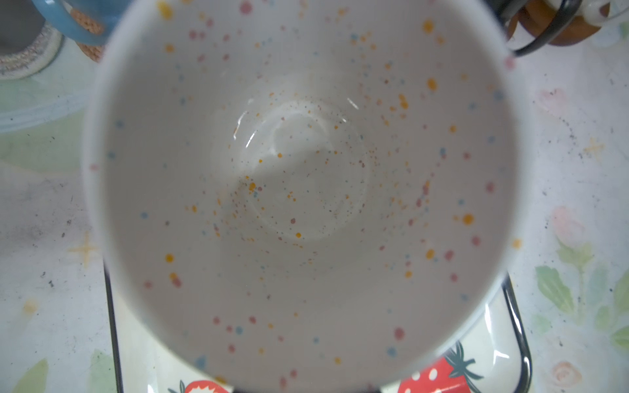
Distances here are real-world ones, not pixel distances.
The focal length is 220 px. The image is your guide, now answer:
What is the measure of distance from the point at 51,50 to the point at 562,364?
58.6cm

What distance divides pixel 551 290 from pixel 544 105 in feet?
0.61

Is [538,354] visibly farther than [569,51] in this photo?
No

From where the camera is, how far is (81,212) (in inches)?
8.30

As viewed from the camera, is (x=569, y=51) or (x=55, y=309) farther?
(x=569, y=51)

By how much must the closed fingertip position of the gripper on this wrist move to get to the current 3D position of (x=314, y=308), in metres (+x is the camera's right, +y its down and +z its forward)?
(0.003, -0.016, -0.025)

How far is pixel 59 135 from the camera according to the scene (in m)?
0.22

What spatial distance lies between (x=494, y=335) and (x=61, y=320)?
0.41m

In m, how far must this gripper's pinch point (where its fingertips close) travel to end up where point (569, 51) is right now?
0.40

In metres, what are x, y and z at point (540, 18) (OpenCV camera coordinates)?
(0.263, -0.179, 0.248)

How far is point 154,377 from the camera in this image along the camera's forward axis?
0.637 feet

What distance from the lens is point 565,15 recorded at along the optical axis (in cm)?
16.5

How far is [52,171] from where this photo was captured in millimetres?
213

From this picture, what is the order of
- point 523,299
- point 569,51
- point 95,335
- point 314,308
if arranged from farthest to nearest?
point 569,51, point 523,299, point 95,335, point 314,308

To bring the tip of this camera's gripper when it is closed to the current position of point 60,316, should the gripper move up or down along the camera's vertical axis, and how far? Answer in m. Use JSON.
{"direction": "down", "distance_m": 0.058}

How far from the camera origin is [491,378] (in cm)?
20.9

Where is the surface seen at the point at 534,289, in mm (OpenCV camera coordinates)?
(232, 96, 225)

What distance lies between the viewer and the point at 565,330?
0.22 m

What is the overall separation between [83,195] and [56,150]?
0.166 ft

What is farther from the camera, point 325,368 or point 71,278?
point 71,278

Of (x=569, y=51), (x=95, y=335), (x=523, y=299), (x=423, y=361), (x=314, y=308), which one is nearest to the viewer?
(x=423, y=361)

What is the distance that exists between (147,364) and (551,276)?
1.306 feet

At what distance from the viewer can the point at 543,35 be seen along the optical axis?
17.8 cm

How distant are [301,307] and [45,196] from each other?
11.27 inches

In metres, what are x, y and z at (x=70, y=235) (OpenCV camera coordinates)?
(-0.222, 0.041, 0.208)

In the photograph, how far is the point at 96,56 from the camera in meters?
0.22

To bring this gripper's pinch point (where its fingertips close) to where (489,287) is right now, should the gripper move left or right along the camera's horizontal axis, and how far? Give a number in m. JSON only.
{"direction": "right", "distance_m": 0.040}
